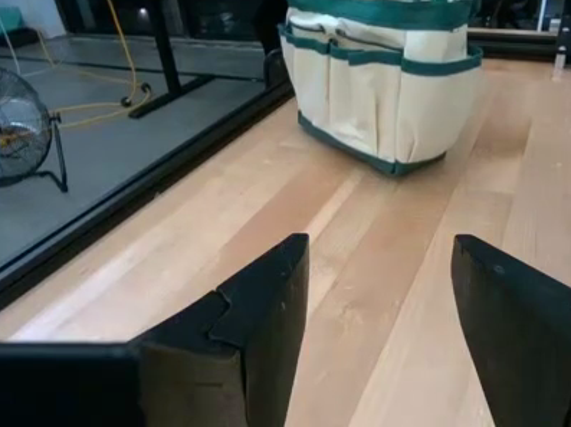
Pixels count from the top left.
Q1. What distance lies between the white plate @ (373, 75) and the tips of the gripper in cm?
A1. No white plate in view.

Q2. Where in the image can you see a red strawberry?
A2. Not visible.

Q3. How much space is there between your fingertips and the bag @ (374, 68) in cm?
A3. 27.0 centimeters.

